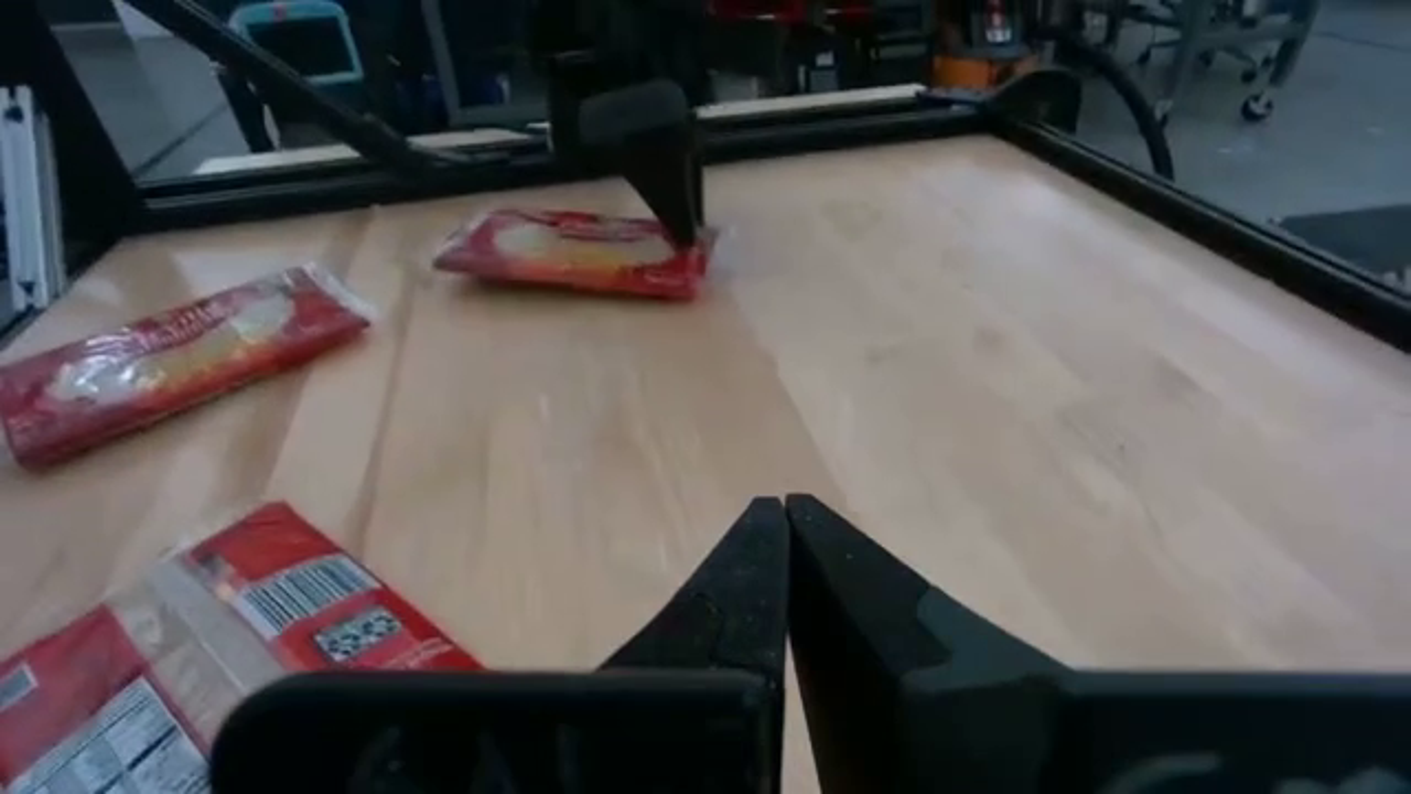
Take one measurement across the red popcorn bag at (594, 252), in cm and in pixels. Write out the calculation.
Physical size ≈ 17.1 cm
Edge pixels: (450, 237), (707, 264)
Size in pixels = sqrt((707 - 450)^2 + (264 - 237)^2) = 258 px
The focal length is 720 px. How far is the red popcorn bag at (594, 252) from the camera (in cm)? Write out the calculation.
Distance = focal length * physical size / size in pixels = 720 * 17.1 / 258 = 47.7 cm
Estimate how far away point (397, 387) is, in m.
0.358
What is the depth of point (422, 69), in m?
2.318
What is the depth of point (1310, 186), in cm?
258.5
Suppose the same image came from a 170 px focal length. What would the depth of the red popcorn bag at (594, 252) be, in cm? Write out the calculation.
Distance = focal length * physical size / size in pixels = 170 * 17.1 / 258 = 11.3 cm
